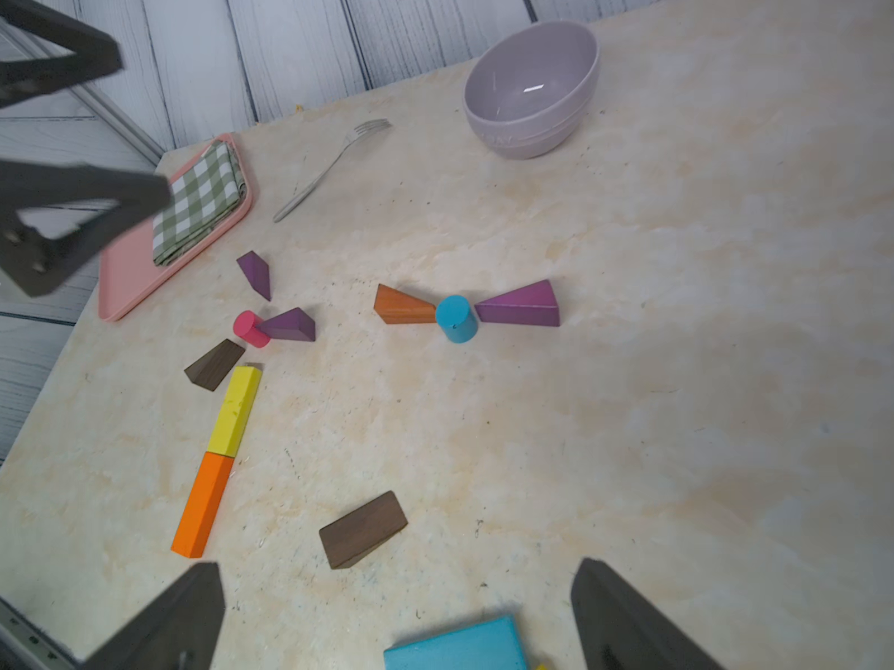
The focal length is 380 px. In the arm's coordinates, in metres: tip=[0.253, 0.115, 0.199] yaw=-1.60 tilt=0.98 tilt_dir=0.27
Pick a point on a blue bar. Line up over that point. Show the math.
Blue bar: at (456, 647)
Spot straight below the gripper: (513, 560)
Offset right in the image ≈ -0.038 m
Offset up in the image ≈ -0.045 m
Image right, in the arm's axes = (cos(yaw), sin(yaw)) = (cos(-1.60), sin(-1.60)) = (-0.029, -1.000)
Image up, in the arm's axes = (-sin(yaw), cos(yaw)) = (1.000, -0.029)
Move = offset right · image right + offset up · image up = -0.038 · (-0.029, -1.000) + (-0.045) · (1.000, -0.029) = (-0.044, 0.039) m
Target = tip + move = (0.253, 0.115) + (-0.044, 0.039) = (0.209, 0.154) m
Length of the move = √((-0.044)² + 0.039²) = 0.059 m
Already lined up (within 0.02 m)? 0.059 ≥ 0.02, so no
